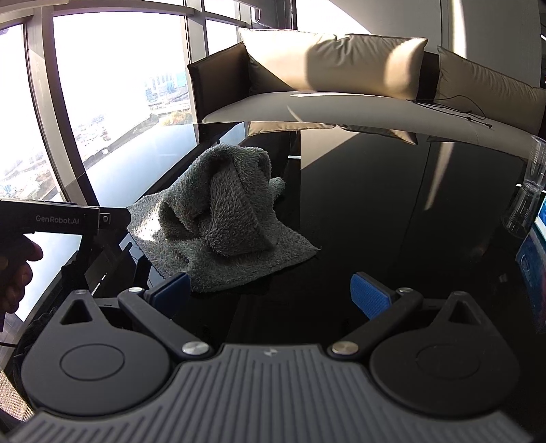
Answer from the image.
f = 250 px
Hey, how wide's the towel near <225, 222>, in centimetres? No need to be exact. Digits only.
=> 10
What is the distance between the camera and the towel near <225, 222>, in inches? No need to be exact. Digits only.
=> 7
